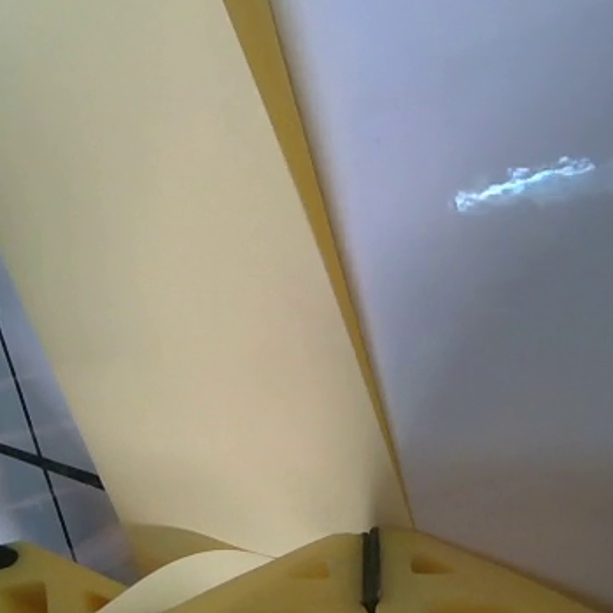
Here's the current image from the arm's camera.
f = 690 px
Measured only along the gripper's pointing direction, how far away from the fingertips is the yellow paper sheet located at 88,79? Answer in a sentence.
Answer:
Only counting the approach direction, the yellow paper sheet located at 88,79 is forward of the fingertip plane by 4 cm.
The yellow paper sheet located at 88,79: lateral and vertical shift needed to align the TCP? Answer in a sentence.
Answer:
The planar move that aligns the end effector with the yellow paper sheet located at 88,79 is 4 cm left and 6 cm up.
